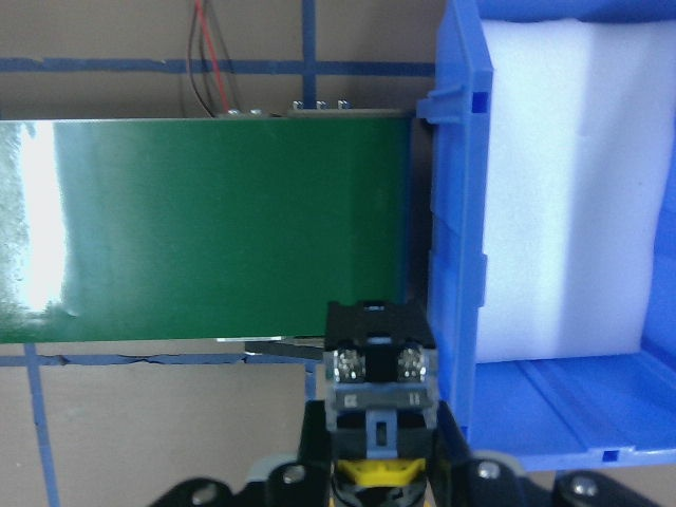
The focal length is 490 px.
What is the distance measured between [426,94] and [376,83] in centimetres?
3.9

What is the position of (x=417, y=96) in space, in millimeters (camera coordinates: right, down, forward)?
(60, -121, 378)

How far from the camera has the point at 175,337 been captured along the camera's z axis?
341mm

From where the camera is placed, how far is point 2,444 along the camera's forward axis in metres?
0.440

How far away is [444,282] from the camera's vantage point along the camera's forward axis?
0.338 metres

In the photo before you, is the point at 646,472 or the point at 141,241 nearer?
the point at 141,241

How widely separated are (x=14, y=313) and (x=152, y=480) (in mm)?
215

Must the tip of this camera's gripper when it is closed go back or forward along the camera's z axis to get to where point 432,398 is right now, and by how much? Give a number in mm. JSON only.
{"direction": "back", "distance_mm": 26}

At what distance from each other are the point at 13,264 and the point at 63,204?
0.183 feet

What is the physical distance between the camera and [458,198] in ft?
0.914

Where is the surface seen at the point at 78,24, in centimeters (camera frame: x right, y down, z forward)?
(-19.0, -16.7, 35.5)

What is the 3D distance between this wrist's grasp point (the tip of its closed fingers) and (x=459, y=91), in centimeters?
18.2

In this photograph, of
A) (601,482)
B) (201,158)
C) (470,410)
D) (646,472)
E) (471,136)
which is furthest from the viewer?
(646,472)

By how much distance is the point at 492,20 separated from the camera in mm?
341

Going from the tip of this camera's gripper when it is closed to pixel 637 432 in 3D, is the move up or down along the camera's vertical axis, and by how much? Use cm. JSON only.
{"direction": "down", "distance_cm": 6.2}

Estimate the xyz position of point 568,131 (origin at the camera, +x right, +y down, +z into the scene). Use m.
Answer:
(0.169, -0.090, 0.363)

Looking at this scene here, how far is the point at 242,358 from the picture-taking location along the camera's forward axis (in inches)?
16.90

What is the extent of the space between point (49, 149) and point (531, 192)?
1.106 ft

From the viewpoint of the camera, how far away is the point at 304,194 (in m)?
0.323

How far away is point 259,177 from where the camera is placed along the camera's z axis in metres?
0.320

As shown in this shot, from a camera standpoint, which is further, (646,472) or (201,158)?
(646,472)

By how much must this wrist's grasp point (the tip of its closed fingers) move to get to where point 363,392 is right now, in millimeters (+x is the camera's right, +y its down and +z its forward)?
(-5, -20, -27)

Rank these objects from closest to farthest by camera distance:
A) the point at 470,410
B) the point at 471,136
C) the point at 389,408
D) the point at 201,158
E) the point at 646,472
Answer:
the point at 389,408
the point at 471,136
the point at 470,410
the point at 201,158
the point at 646,472

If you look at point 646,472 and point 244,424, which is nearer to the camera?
point 244,424

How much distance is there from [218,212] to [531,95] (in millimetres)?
238

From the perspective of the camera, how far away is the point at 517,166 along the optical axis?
0.368m

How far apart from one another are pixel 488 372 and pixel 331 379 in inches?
11.45
